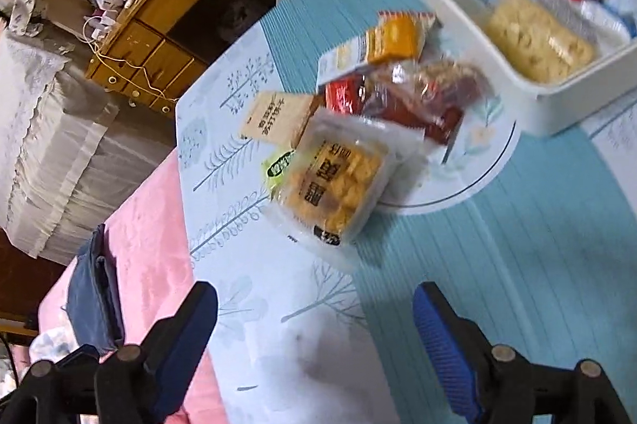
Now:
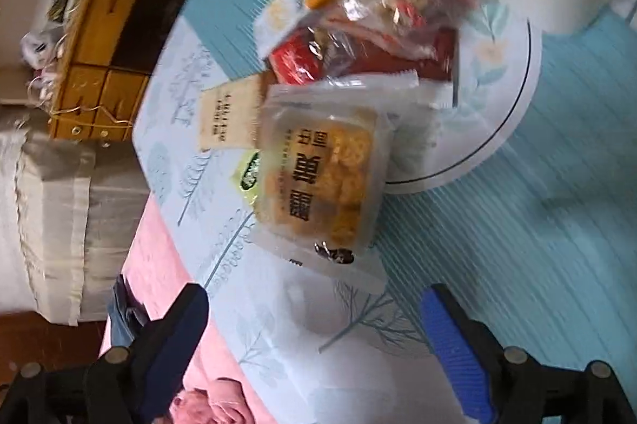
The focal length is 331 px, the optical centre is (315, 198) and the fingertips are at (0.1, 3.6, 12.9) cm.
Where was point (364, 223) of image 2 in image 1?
[354, 222]
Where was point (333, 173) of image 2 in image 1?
[345, 180]
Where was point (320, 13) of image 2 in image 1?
[374, 68]
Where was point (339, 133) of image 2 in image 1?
[359, 154]
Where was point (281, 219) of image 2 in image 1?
[295, 202]
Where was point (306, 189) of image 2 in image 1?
[323, 184]
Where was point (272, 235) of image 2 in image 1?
[281, 214]
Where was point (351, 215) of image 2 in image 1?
[348, 213]
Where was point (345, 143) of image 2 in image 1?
[361, 162]
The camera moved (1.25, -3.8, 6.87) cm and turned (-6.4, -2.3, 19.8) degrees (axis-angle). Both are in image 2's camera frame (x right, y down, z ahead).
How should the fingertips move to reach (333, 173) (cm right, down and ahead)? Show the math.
Match in image 1: (345, 180)
Lens distortion: small
Without the rotation = (345, 180) rotated by (6.4, 2.3, -19.8) degrees = (344, 131)
Parallax in y = 131 − 173 = -42 px
Pixels from centre = 131 − 198 = -67 px
Depth = (focal length × move down − pixels from centre × move ahead) / parallax = (331 × (-3.8) − (-67) × 6.87) / (-42) = (-1257.8 − (-460.29)) / (-42) = -797.51 / (-42) = 19.0 cm
Right of the camera = (x − centre x) × depth / focal length = (333 − 315) × 19.0 / 331 = 1.0 cm
Down from the camera = (y − centre y) × depth / focal length = (173 − 198) × 19.0 / 331 = -1.4 cm
From the fingertips = (right, down, depth) − fingertips = (1.0, -1.4, 19.0) − (0.1, 3.6, 12.9) = (0.9, -5.0, 6.1) cm
Between the fingers? no
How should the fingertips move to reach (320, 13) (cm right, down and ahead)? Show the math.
Match in image 1: (374, 68)
Lens distortion: noticeable, but triangulation still works here
Without the rotation = (374, 68) rotated by (6.4, 2.3, -19.8) degrees = (334, 7)
Parallax in x = 334 − 320 = 14 px
Pixels from centre = 334 − 315 = 19 px
Depth = (focal length × move right − pixels from centre × move ahead) / parallax = (331 × 1.25 − 19 × 6.87) / 14 = (413.75 − 130.53) / 14 = 283.22 / 14 = 20.2 cm
Right of the camera ≈ 0.4 cm
Down from the camera ≈ -12.8 cm
From the fingertips = (right, down, depth) − fingertips = (0.4, -12.8, 20.2) − (0.1, 3.6, 12.9) = (0.3, -16.4, 7.3) cm
Between the fingers? no
